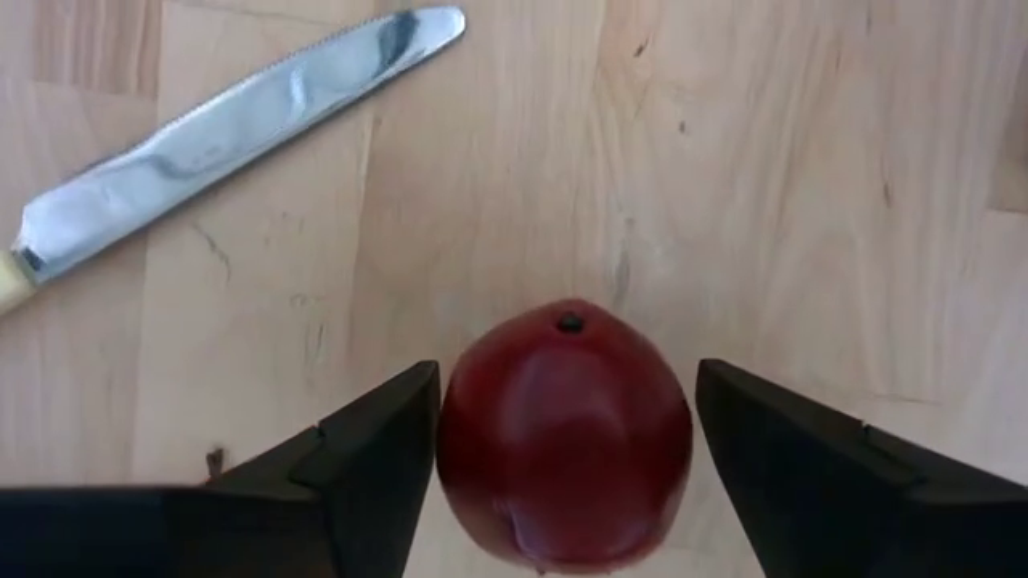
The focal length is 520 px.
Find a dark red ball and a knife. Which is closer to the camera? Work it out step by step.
Dark red ball: pixel (562, 434), depth ≈ 8.2 cm
Knife: pixel (225, 119), depth ≈ 11.2 cm
Comparison: 8.2 < 11.2
Answer: dark red ball
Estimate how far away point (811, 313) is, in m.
0.120
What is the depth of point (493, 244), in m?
0.117
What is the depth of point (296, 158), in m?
0.115
